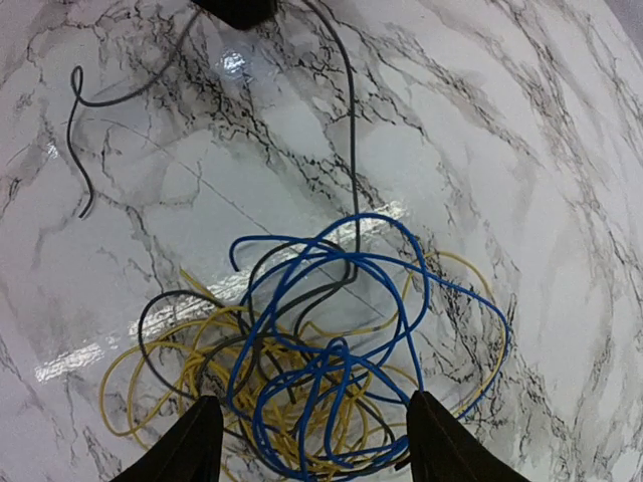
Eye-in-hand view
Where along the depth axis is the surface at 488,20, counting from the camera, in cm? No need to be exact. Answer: 20 cm, roughly.
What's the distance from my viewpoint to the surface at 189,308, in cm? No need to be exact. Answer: 16 cm from the camera.
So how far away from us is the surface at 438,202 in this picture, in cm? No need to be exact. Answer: 17 cm or so.
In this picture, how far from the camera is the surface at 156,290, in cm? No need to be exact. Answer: The depth is 16 cm.
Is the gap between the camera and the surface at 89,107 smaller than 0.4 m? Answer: yes
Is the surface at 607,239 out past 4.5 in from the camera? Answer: yes
